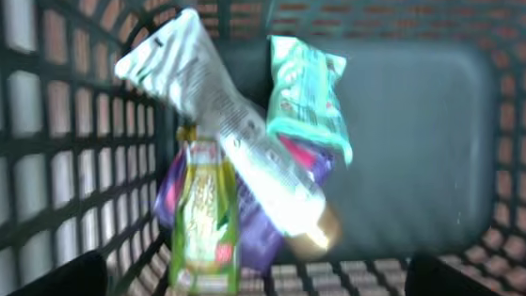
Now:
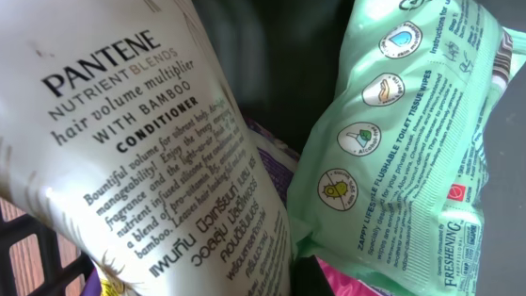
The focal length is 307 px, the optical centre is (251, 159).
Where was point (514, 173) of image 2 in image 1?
[370, 123]
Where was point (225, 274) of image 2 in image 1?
moved
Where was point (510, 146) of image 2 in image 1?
[366, 110]
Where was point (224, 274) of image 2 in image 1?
moved
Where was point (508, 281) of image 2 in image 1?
[378, 181]
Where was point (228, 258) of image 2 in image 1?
moved
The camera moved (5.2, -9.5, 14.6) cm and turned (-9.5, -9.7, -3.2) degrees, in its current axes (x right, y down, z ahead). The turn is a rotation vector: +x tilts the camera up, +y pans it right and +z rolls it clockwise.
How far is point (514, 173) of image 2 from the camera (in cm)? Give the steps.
Match in image 1: (370, 123)
Lens distortion: small
Without the rotation = (370, 123) rotated by (9.5, 9.7, 3.2) degrees = (444, 73)
Parallax in y = 73 − 173 = -100 px
Pixels from centre = 73 − 159 = -86 px
Depth = (focal length × move down − pixels from centre × move ahead) / parallax = (307 × (-9.5) − (-86) × 14.6) / (-100) = (-2916.5 − (-1255.6)) / (-100) = -1660.9 / (-100) = 16.6 cm
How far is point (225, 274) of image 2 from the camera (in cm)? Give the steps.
Match in image 1: it moved, so can't triangulate
Estimated depth ≈ 6.2 cm
